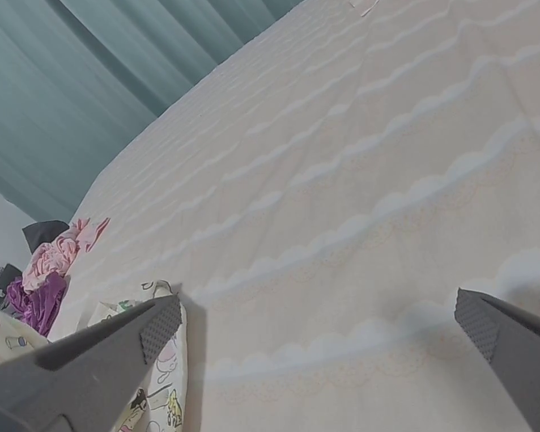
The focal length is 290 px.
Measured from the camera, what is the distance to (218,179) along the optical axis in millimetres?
406

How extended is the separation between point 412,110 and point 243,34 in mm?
1364

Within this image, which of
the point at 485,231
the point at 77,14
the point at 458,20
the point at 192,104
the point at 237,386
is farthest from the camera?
the point at 77,14

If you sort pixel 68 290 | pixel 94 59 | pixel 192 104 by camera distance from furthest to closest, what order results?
pixel 94 59, pixel 192 104, pixel 68 290

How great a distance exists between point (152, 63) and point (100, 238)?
1.120 metres

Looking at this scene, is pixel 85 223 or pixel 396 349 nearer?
pixel 396 349

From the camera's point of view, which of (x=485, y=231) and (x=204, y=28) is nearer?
(x=485, y=231)

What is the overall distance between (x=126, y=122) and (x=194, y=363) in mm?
1753

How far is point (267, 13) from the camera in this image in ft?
3.984

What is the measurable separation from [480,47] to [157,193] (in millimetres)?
561

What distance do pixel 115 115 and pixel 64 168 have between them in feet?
2.272

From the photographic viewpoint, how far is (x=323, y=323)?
17.9 centimetres

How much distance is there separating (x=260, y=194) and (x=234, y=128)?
0.214 meters

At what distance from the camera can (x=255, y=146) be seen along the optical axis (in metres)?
0.387

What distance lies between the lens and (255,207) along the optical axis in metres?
0.303

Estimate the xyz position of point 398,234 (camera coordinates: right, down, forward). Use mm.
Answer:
(79, 13, 174)

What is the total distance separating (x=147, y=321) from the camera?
85 mm

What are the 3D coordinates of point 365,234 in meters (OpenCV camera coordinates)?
(0.064, 0.014, 0.192)

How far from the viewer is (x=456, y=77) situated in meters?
0.199

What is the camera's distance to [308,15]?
2.224 ft

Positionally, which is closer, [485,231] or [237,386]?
[485,231]

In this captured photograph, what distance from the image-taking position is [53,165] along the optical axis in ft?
6.197

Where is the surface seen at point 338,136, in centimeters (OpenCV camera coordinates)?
(6.6, -7.5, 27.0)
